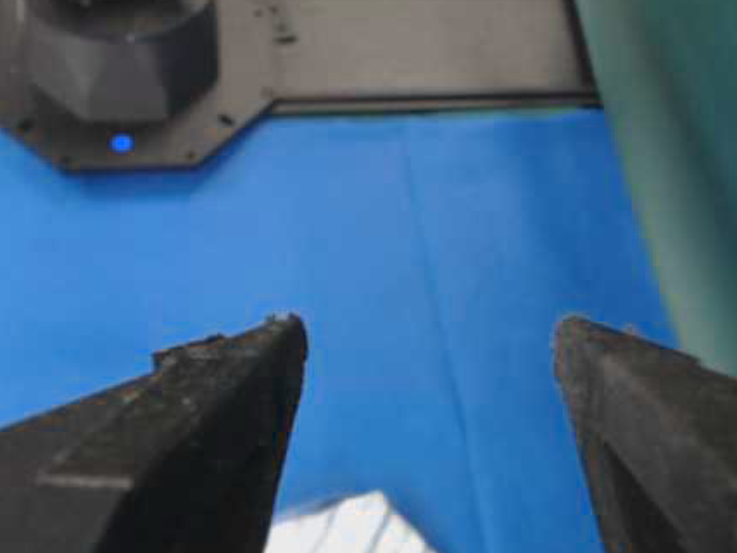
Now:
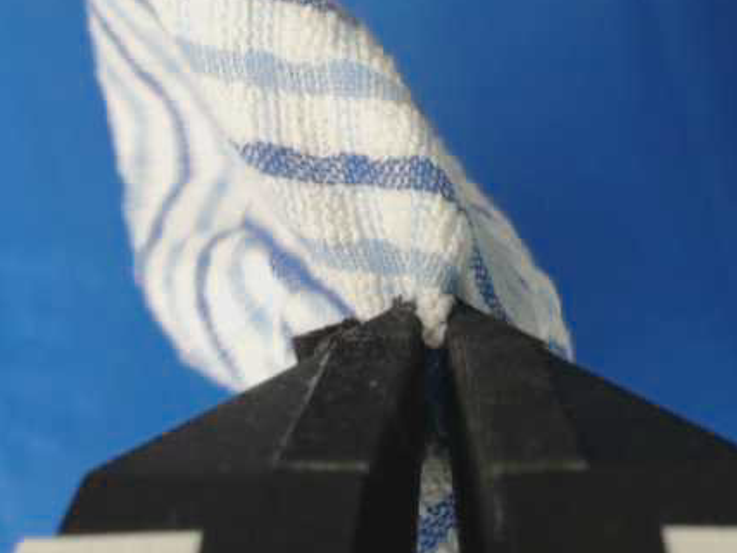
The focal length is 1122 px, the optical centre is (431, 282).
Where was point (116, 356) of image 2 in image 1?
out of view
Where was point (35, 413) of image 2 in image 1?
out of view
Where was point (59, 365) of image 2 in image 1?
out of view
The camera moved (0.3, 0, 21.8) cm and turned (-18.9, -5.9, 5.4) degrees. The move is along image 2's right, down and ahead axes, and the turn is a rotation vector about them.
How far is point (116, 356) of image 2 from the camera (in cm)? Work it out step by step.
Match in image 1: out of view, so can't triangulate
Depth by eye ≈ 37.0 cm
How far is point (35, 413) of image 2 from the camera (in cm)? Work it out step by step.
Match in image 1: out of view, so can't triangulate
Depth by eye ≈ 37.1 cm
